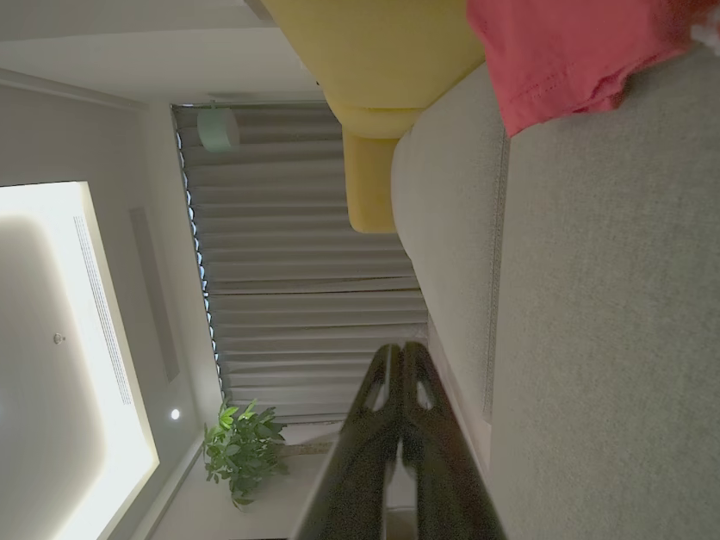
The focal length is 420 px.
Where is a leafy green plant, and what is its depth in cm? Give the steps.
Location: (242, 444)
Endpoints: (207, 479), (277, 422)
Size in the image = sqrt((277 - 207)**2 + (479 - 422)**2) = 90 px
Actual size ~ 72.6 cm
Distance from the camera = focal length * actual size / size in the image = 420 * 72.6 / 90 = 338.8 cm
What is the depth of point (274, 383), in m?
4.19
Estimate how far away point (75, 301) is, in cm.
254.9
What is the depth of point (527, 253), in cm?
30.6
